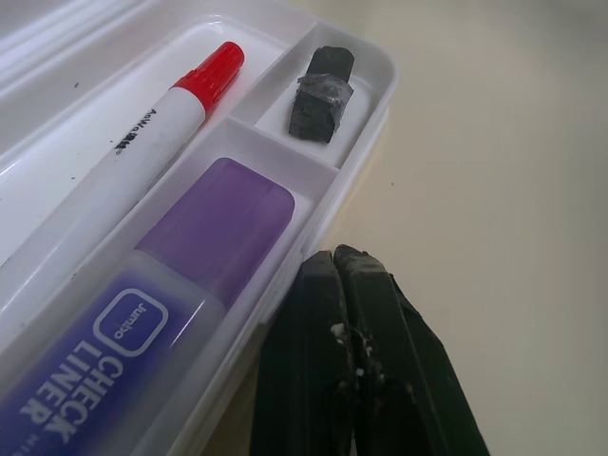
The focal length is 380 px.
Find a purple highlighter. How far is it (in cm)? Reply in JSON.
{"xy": [108, 374], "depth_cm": 6.6}
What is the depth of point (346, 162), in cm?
11.7
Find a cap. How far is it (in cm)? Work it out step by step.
Position in the image: (218, 233)
Edge pixels: (181, 198), (265, 256)
Size in pixels = sqrt((265 - 181)^2 + (256 - 198)^2) = 102 px
Physical size: about 2.5 cm
Depth = focal length * physical size / size in pixels = 380 * 2.5 / 102 = 9.3 cm
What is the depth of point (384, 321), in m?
0.07
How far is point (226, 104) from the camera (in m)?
0.13
